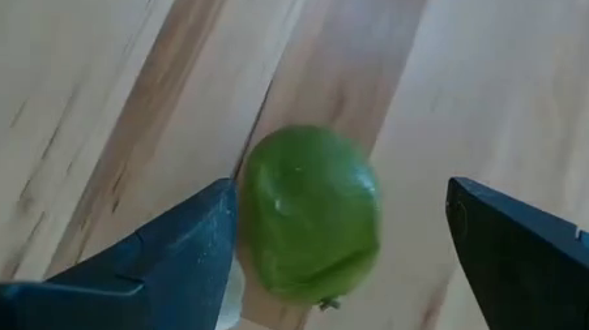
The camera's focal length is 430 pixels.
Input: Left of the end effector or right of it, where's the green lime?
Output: Left
